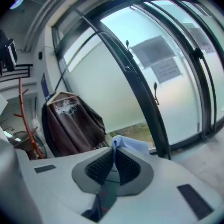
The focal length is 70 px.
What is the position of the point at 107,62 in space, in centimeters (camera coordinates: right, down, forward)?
(-5.8, -61.9, 71.7)

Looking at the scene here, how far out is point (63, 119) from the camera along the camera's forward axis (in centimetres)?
52.0

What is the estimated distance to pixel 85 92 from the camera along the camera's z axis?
97.1cm

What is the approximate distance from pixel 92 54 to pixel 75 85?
1.867 feet

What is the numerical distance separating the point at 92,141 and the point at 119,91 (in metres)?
0.664

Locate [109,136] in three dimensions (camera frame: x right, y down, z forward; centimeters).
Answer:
(-5.8, 48.0, 122.9)

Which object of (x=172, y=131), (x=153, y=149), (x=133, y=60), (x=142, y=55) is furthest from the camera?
(x=153, y=149)

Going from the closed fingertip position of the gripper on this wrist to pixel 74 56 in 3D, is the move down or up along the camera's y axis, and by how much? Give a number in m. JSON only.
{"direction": "up", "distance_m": 0.515}

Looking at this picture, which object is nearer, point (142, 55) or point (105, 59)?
point (142, 55)

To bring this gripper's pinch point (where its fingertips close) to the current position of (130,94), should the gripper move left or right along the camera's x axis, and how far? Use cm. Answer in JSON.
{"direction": "right", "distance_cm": 21.8}

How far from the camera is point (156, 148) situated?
2.296 feet

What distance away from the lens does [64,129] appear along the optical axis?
0.484 meters

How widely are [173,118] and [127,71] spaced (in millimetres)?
742

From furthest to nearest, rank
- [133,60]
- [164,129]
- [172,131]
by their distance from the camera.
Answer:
1. [172,131]
2. [164,129]
3. [133,60]

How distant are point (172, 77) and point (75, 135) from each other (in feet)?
3.619

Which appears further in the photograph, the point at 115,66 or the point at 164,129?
the point at 115,66

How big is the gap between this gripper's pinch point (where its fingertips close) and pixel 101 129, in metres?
0.732

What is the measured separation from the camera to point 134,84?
0.609 meters

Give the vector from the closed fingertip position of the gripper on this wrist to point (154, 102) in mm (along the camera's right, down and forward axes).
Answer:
(215, -103, 189)

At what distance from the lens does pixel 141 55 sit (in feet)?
1.745

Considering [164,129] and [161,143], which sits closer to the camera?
[164,129]

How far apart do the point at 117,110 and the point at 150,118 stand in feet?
1.352

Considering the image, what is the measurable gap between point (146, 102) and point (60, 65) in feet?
5.244

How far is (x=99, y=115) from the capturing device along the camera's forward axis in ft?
2.967

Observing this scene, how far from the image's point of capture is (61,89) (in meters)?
0.899

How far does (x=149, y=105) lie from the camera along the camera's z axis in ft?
2.031

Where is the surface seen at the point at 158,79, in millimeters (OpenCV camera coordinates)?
(474, -342, 553)
